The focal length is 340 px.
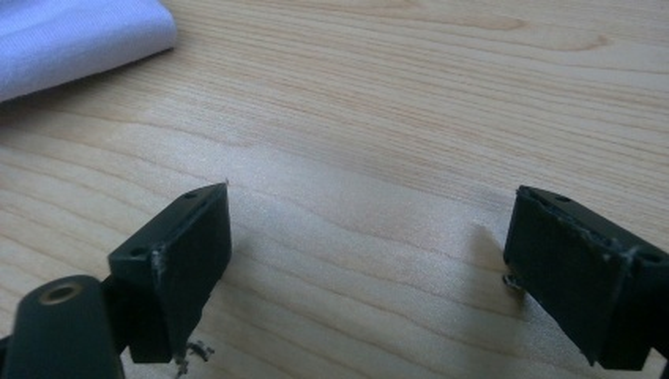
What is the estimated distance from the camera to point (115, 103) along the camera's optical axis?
127mm

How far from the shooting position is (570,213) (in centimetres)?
7.0

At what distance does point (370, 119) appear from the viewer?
0.123 metres

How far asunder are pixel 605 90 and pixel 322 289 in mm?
128

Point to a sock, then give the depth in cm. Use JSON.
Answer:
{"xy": [71, 37], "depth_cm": 11.4}

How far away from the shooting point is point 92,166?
0.375 feet

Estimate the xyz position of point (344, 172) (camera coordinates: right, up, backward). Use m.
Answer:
(0.004, 0.005, -0.112)

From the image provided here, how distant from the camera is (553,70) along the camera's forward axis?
134mm

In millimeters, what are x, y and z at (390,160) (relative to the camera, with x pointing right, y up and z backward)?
(19, 10, -115)

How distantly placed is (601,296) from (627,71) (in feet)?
0.387

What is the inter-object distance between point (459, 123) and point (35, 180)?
144 millimetres

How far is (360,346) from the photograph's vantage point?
0.088 m

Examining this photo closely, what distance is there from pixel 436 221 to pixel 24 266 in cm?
12.1

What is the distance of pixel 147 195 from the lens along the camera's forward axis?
109 mm

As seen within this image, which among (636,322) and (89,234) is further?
(89,234)

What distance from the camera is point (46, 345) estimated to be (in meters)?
0.045

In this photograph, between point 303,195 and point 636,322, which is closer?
point 636,322
